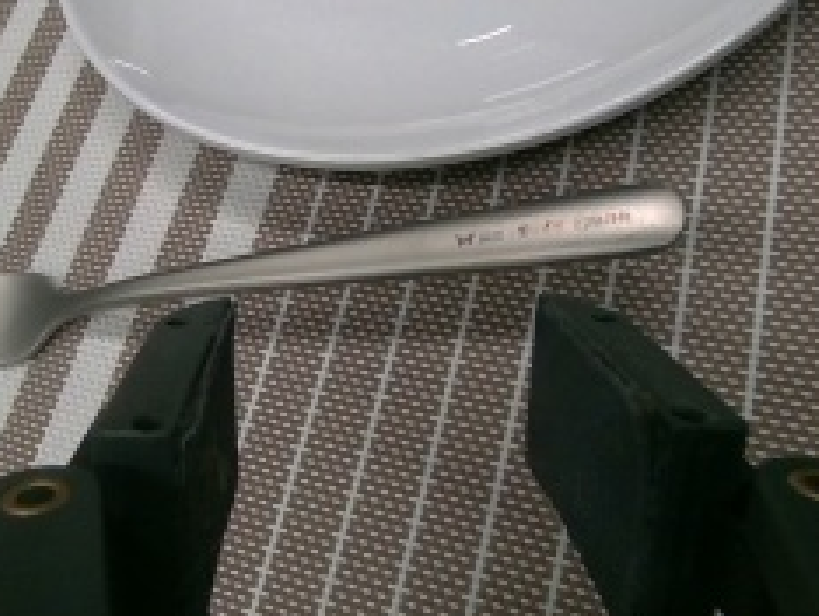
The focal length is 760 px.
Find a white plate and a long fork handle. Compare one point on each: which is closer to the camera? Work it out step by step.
White plate: at (348, 26), depth ≈ 18.2 cm
Long fork handle: at (628, 222), depth ≈ 12.7 cm
Depths: 12.7 < 18.2
Closer: long fork handle
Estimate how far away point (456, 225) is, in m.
0.14
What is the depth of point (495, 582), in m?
0.13
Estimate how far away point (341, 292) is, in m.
0.16
